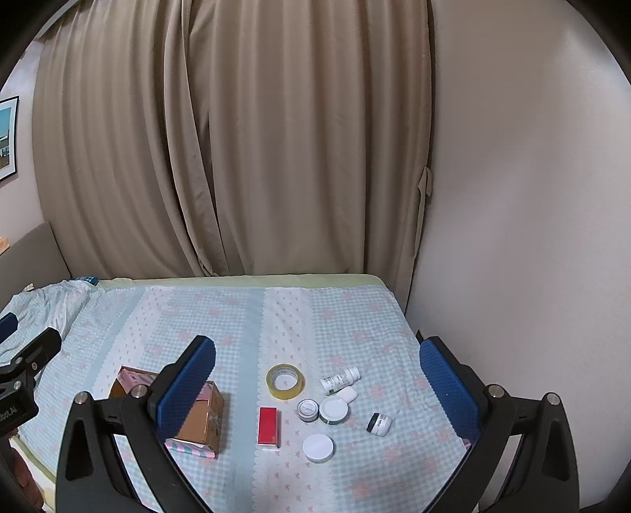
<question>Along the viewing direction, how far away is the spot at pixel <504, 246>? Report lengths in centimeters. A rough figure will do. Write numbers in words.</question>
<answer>Forty-seven centimetres.</answer>
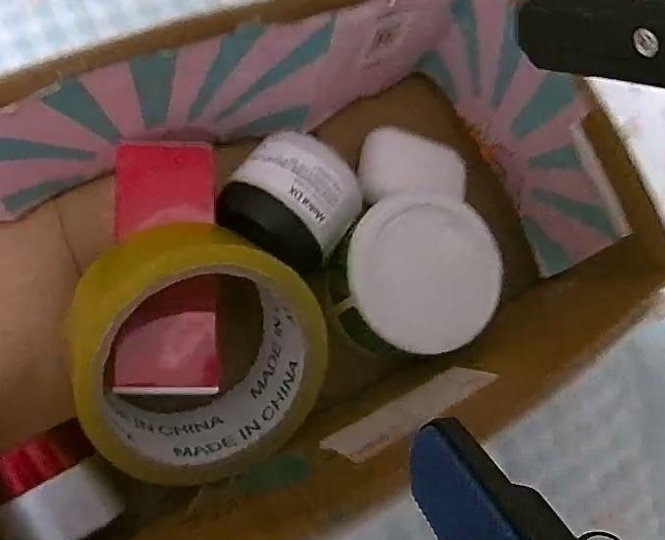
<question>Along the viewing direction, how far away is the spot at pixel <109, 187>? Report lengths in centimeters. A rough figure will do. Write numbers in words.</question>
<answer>Twenty-five centimetres.</answer>
